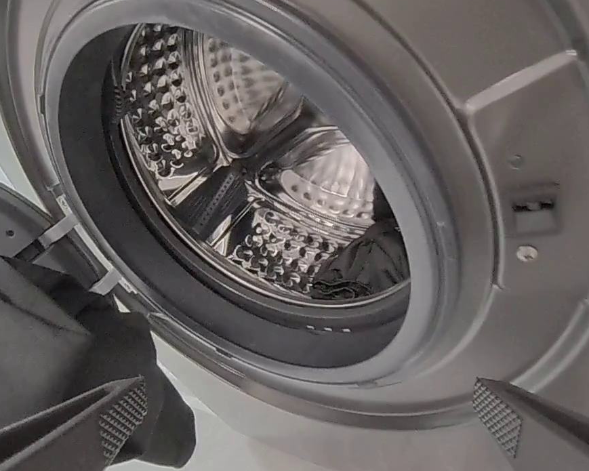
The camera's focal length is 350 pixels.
Please report the distance between the lens and the point at [209, 66].

Looks like 19.7 inches.

What distance separates the point at [491, 116] from the point at [209, 66]?

About 19.6 inches, straight-line.

Give me the range from the camera to the point at [289, 410].

Roughly 14.1 inches from the viewpoint.

Report the point-to-point distance between the point at [197, 345] and the point at [264, 171].

Estimated: 12.3 inches.

For this image, is the point at [264, 171] less than 12 inches away from the camera? (yes/no)

No

Looking at this photo, what's the depth of the point at [197, 345]?

Somewhere near 15.1 inches.

Give me the depth of the point at [491, 116].

Its depth is about 4.1 inches.

How much distance separates the camera from the point at [568, 78]?

It's roughly 3.2 inches from the lens.

